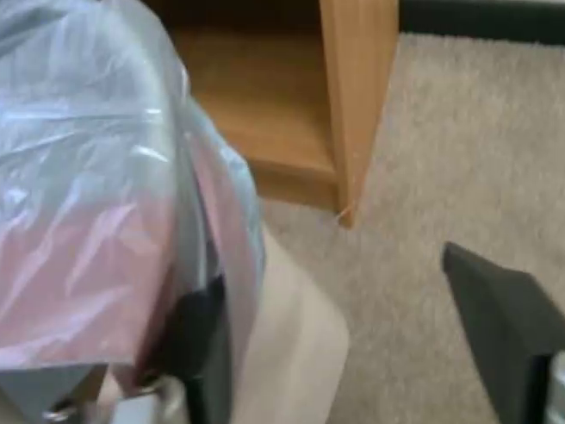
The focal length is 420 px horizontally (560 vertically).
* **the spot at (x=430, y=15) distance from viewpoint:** 621 mm.
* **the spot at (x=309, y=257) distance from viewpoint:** 493 mm.
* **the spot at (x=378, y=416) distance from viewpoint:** 381 mm.
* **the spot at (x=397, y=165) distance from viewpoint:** 527 mm.
